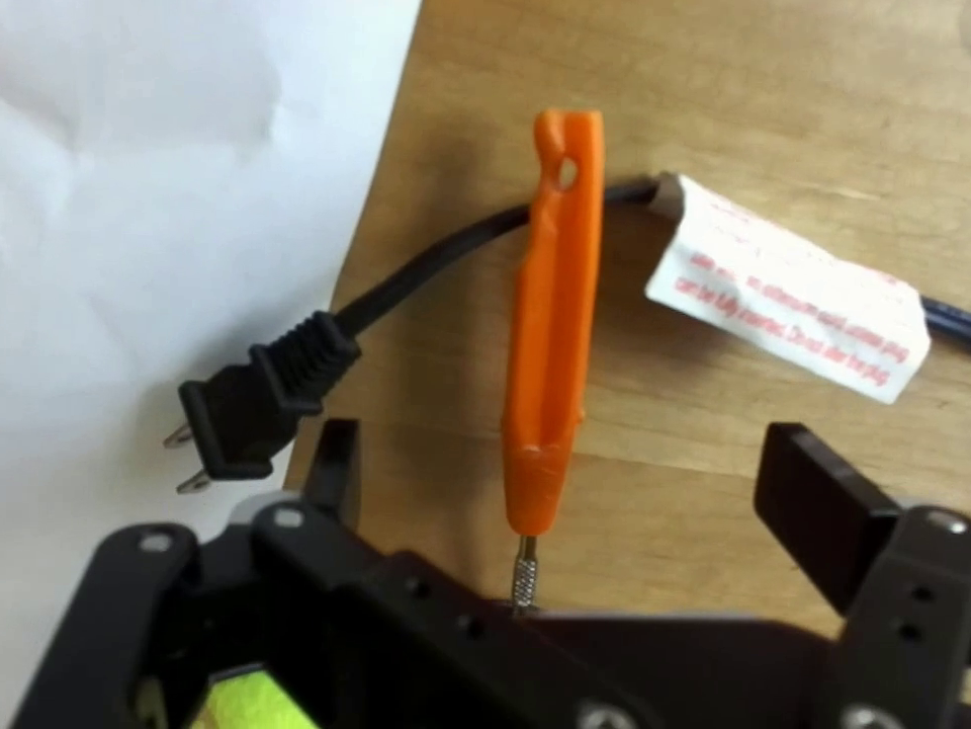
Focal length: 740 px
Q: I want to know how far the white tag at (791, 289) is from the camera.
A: 154 millimeters
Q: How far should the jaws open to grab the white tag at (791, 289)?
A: 25 millimeters
